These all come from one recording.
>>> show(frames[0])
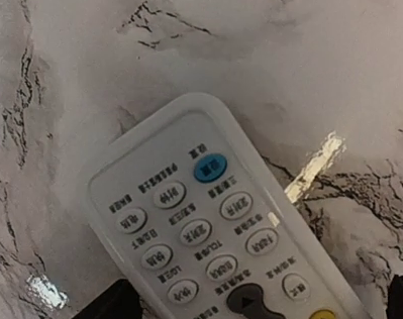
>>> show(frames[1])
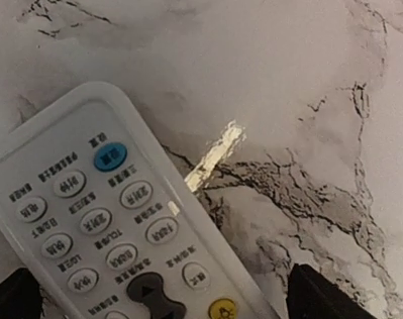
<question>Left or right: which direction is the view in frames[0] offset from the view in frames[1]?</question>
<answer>left</answer>
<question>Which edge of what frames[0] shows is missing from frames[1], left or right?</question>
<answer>left</answer>
